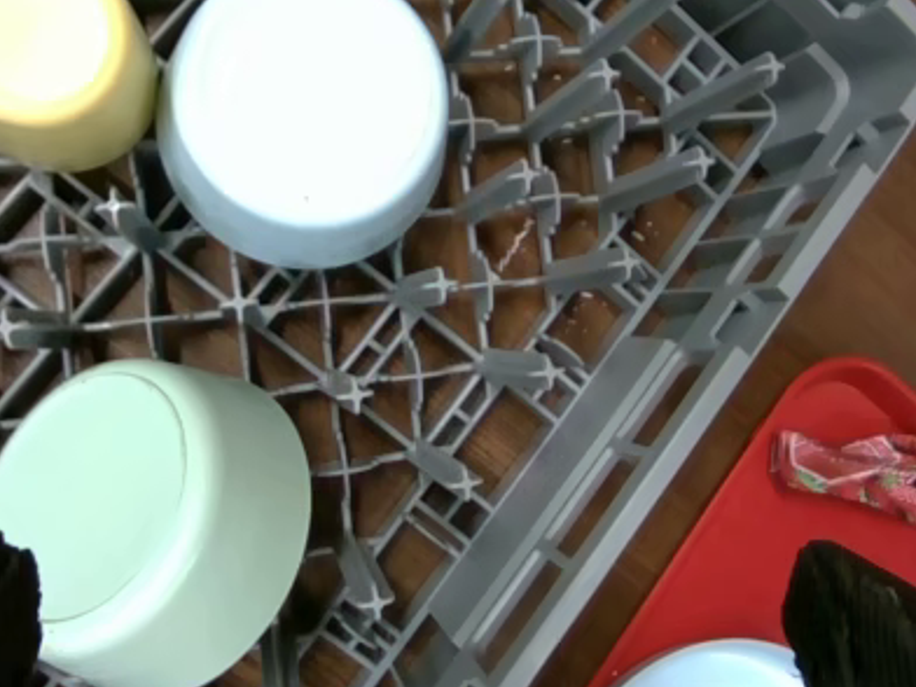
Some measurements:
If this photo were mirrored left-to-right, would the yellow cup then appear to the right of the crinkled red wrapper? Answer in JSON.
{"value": "yes"}
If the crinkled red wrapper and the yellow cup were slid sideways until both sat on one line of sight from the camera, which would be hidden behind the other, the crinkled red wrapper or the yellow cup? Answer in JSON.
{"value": "the crinkled red wrapper"}
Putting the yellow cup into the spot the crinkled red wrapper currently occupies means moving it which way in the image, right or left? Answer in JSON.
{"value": "right"}
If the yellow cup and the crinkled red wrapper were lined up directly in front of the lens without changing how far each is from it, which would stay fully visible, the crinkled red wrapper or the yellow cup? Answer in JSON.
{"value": "the yellow cup"}
